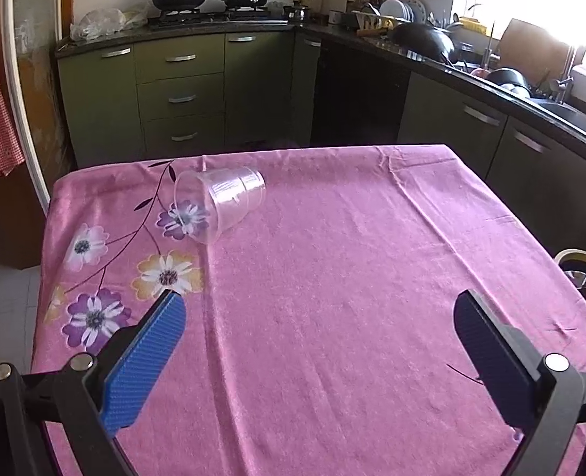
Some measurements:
Can you estimate how far the surface at x=401, y=210 is from the surface at x=549, y=222? In m, please. Round it.

0.6

camera distance: the surface at x=121, y=0 less than the surface at x=549, y=222? (yes/no)

no

depth from camera for the surface at x=355, y=132
In m, please. Round it.

1.3

